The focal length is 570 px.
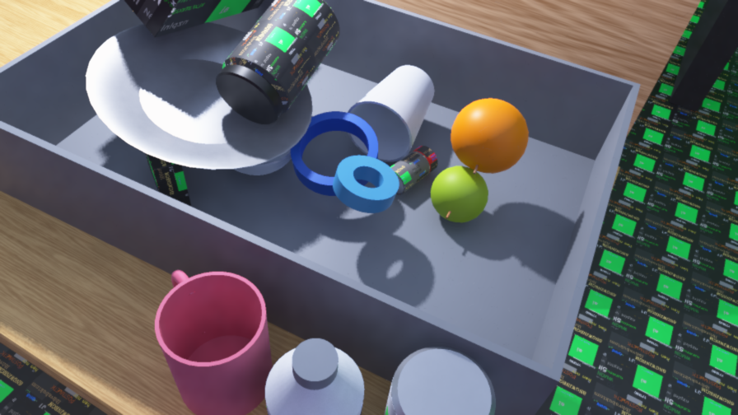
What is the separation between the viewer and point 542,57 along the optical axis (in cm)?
67.2

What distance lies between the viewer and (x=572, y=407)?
1.251 meters

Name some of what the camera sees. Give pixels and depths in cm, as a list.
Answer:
- jar (277, 58): 58.4 cm
- bottle (315, 382): 36.1 cm
- battery (414, 167): 65.7 cm

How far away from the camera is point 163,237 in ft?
1.734

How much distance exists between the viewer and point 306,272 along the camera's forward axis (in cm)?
45.5

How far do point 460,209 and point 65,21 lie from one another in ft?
2.187

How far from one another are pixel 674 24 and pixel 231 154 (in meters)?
0.682

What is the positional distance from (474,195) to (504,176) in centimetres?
11.5

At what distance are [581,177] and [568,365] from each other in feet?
2.468

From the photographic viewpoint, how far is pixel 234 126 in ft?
2.045

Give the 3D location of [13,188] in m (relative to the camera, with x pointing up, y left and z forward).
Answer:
(0.020, 0.380, 0.612)

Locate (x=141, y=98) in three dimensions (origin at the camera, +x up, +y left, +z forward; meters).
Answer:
(0.116, 0.241, 0.606)

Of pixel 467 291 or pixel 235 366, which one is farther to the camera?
pixel 467 291

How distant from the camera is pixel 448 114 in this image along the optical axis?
77.4cm

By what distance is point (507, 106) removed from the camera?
0.584 metres

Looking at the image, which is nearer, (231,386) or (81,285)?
(231,386)

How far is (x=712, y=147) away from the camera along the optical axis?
1.874 metres

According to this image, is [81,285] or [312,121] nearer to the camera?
[81,285]
